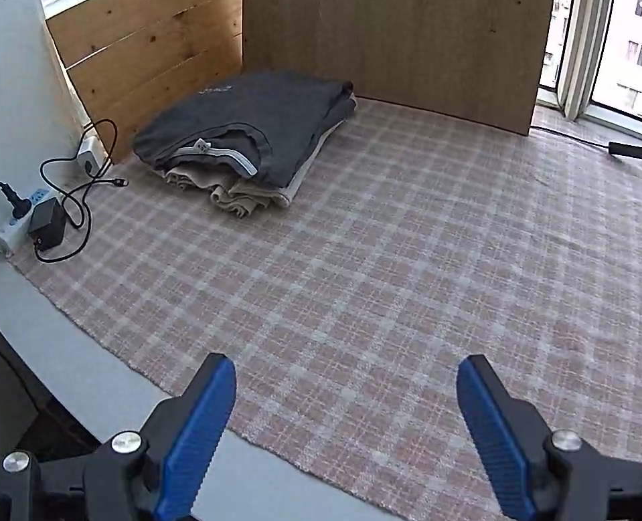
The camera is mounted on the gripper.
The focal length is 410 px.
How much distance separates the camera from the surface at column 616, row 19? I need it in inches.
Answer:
17 inches
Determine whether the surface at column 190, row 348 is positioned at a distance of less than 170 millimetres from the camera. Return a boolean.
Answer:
false
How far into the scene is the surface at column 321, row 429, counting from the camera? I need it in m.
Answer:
0.29 metres
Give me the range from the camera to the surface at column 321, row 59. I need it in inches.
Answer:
25 inches
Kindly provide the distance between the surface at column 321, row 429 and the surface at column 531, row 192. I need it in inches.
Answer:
14 inches
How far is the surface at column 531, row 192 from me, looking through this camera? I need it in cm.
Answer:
45 centimetres
